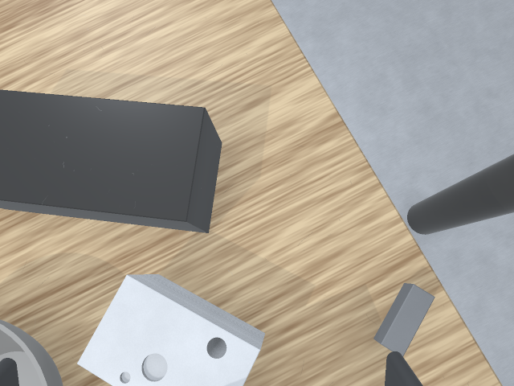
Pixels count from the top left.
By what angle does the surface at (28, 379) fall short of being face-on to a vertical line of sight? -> around 0°
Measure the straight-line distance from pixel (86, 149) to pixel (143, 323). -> around 14.1 cm
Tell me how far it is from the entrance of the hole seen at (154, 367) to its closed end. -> around 0.4 cm
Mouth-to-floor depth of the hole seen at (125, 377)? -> around 0.3 cm
